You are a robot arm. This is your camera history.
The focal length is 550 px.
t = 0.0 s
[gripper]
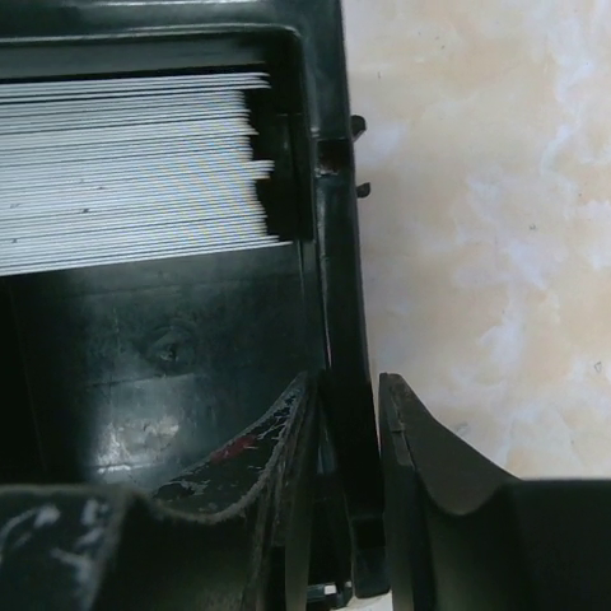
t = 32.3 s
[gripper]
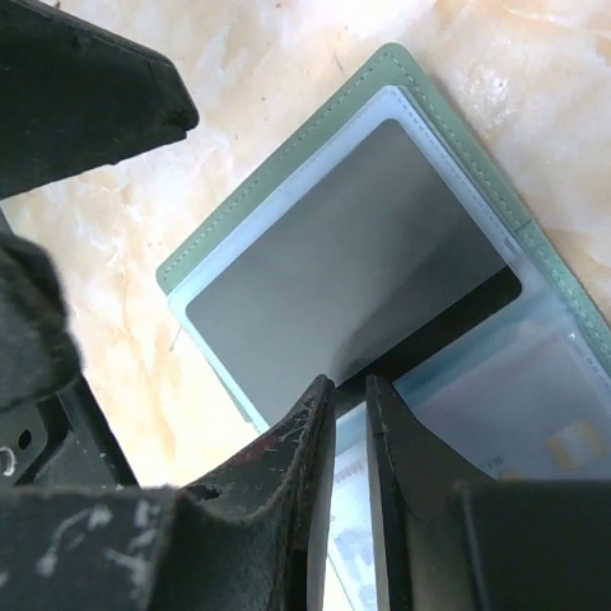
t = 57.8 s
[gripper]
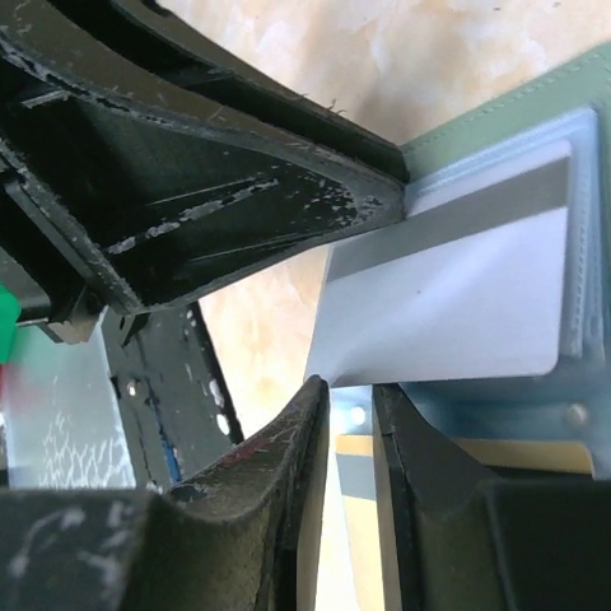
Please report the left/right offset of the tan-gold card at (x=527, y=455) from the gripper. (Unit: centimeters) The lateral offset of the tan-gold card at (x=527, y=455) from the gripper fingertips is 3.9 centimetres to the right.
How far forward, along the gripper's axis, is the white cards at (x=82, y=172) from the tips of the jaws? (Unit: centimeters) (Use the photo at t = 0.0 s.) The remaining forward travel before the fingers are even with the white cards at (x=82, y=172) is 2.6 centimetres.
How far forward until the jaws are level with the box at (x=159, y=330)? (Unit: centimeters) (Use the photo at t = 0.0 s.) Counting only the direction the gripper points, the box at (x=159, y=330) is ahead of the jaw tips by 2.7 centimetres.
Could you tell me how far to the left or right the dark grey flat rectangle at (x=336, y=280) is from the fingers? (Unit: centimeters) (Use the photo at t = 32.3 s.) For the fingers to line up with the dark grey flat rectangle at (x=336, y=280), the hand should shift 0.5 centimetres to the left.
